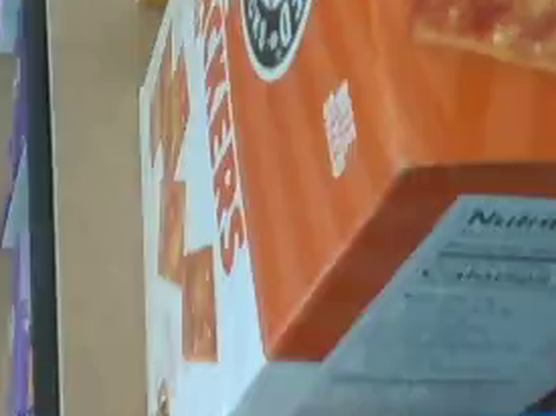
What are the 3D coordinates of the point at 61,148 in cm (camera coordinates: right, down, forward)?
(-6.8, -1.9, 39.2)

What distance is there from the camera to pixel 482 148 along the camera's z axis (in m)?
0.167

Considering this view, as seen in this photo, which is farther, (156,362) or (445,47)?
(156,362)

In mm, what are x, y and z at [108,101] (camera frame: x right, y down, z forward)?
(-55, -35, 403)

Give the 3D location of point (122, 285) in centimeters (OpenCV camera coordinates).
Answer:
(-4.7, 2.3, 37.5)

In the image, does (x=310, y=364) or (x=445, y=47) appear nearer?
(x=445, y=47)

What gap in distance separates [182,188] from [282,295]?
0.093 meters

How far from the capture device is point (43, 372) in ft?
1.313

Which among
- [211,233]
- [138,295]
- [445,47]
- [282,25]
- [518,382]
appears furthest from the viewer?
[138,295]

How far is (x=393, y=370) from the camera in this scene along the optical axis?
0.791 feet

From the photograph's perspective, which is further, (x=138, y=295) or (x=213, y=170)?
(x=138, y=295)

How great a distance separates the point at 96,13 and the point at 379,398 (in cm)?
21.0

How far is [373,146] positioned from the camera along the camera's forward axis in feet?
0.575

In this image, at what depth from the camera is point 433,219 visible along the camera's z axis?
18.0 centimetres

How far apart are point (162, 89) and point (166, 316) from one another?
65 millimetres

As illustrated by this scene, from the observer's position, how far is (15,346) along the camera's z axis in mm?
867

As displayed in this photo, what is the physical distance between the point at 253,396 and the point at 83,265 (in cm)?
13.6

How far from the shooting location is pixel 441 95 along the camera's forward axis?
17.0cm

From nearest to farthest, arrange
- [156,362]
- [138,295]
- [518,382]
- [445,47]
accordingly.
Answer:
[445,47]
[518,382]
[156,362]
[138,295]

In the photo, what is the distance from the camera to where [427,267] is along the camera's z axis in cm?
19.5

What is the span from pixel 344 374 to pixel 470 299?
0.042 metres

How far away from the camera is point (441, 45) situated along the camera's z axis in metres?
0.174

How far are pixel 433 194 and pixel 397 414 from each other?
108mm
